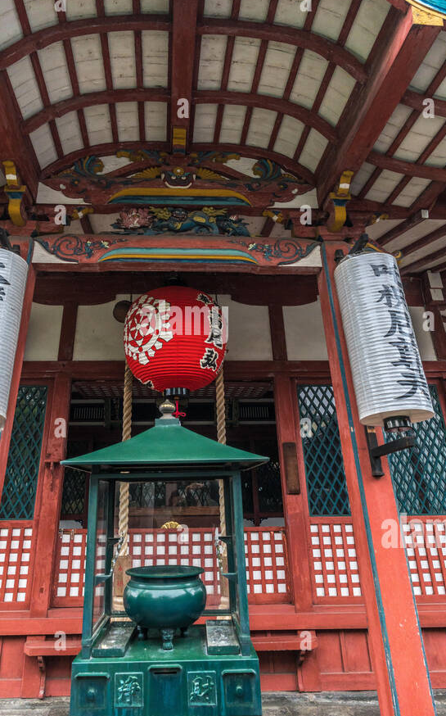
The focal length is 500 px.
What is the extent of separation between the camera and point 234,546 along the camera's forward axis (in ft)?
11.4

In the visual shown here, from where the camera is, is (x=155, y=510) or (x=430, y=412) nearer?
(x=430, y=412)

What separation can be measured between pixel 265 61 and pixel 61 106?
1.90 metres

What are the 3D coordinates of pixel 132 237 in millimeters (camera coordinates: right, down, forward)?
(-913, -1197, 4887)

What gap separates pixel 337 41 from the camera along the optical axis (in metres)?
4.20

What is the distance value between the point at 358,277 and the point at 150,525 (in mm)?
6576

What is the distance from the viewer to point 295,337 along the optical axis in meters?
6.99

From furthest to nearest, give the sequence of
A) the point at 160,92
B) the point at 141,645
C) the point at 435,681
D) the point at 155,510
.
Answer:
the point at 155,510, the point at 435,681, the point at 160,92, the point at 141,645

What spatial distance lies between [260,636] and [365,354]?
357cm

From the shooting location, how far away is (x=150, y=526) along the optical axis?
9.28 m

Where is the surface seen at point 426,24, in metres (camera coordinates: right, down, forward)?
(1.39, -2.30, 3.57)

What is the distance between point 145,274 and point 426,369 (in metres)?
3.98

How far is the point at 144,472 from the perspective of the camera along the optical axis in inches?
132

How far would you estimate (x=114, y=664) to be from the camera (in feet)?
8.69

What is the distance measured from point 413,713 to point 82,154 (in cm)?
561

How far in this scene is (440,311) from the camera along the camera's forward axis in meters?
7.37

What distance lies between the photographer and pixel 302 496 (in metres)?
6.32

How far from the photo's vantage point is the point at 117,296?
272 inches

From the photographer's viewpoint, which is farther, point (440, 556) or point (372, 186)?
point (440, 556)

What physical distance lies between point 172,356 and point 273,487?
6.15 meters

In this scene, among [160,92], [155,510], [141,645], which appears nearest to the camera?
[141,645]

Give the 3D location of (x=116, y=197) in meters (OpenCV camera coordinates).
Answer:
(-1.11, -1.65, 5.08)

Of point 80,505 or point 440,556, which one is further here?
point 80,505
